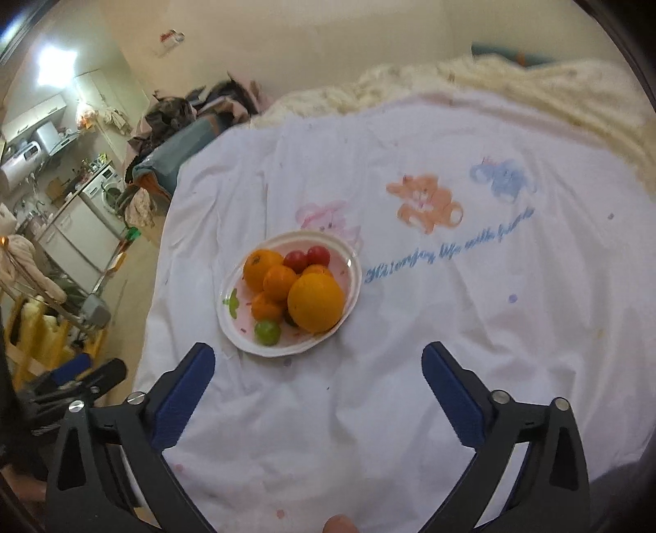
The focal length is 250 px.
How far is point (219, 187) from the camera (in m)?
0.568
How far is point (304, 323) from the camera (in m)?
0.257
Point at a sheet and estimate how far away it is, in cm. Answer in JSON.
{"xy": [410, 328], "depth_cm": 24.0}
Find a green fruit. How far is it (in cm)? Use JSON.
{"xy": [267, 332], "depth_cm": 28.0}
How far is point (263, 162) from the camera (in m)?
0.601
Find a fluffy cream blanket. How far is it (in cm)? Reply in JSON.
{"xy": [472, 82], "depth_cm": 60.9}
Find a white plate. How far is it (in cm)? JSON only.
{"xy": [230, 328], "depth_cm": 30.1}
